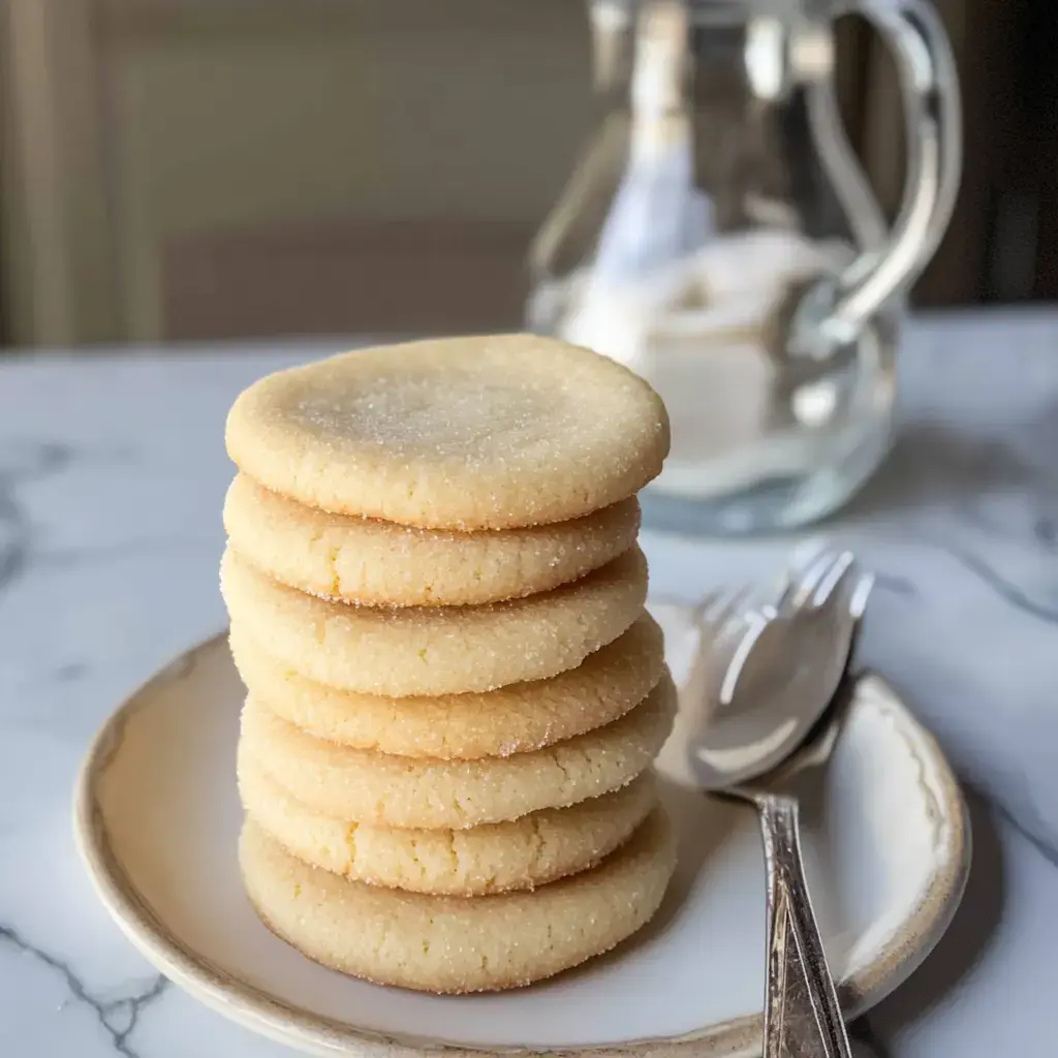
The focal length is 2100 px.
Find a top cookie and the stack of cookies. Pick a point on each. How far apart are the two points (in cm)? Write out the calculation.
Top cookie: at (455, 433), depth ~ 33.5 cm
Stack of cookies: at (448, 658), depth ~ 31.9 cm
Offset across the image ~ 3.5 cm
Depth offset = 33.5 - 31.9 = 1.6 cm
Total distance = sqrt(offset across the image**2 + depth offset**2) = sqrt(3.5**2 + 1.6**2) = 3.8 cm
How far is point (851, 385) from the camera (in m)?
0.497
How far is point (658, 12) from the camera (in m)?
0.472
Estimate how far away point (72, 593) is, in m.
0.478
